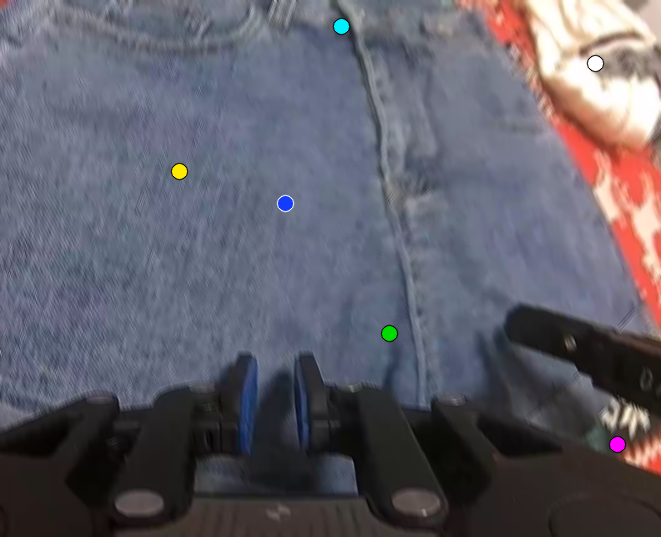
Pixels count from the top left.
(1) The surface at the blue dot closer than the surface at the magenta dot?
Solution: yes
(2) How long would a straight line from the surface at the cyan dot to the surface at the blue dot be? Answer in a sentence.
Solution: The Euclidean distance from the surface at the cyan dot to the surface at the blue dot measures 13.6 centimeters.
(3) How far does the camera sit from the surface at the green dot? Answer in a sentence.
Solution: The estimated depth of the surface at the green dot from the camera is 20.4 centimeters.
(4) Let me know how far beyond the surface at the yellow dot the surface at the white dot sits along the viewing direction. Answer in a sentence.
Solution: The surface at the white dot sits deeper in the scene than the surface at the yellow dot, by 18.4 centimeters.
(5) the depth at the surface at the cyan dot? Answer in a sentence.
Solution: The distance between the lens and the surface at the cyan dot is 26.1 centimeters.
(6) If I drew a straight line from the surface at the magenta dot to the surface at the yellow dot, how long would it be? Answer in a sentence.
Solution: The surface at the magenta dot and the surface at the yellow dot are 32.9 centimeters apart.
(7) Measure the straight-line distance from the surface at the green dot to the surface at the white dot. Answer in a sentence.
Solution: Taking depth into account, the surface at the green dot and the surface at the white dot are 36.4 centimeters apart.
